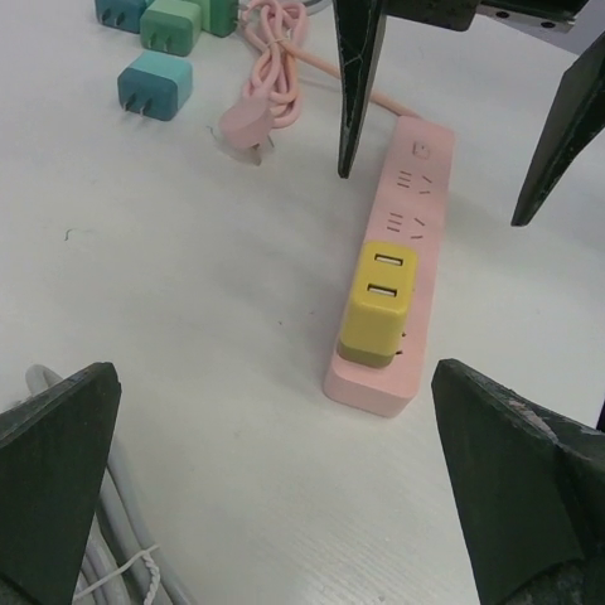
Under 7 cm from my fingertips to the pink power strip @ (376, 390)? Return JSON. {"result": false}
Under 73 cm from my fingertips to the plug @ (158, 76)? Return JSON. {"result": true}
